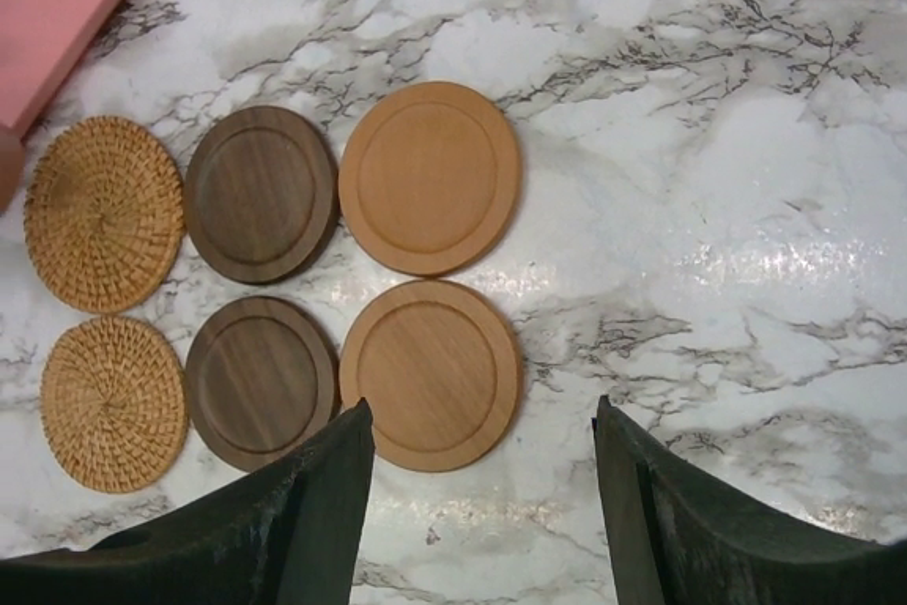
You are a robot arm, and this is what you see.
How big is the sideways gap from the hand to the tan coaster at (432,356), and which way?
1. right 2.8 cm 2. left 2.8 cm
2.
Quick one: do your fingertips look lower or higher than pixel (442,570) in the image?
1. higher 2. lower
1.
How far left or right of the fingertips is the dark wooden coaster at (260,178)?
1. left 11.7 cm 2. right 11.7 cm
1.
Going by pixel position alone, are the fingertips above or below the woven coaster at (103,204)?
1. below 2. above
1.
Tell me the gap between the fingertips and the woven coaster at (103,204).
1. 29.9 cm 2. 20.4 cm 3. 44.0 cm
1.
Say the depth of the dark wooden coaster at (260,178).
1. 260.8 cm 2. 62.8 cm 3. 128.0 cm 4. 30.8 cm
4.
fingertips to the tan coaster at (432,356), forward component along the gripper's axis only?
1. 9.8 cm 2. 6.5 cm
1.
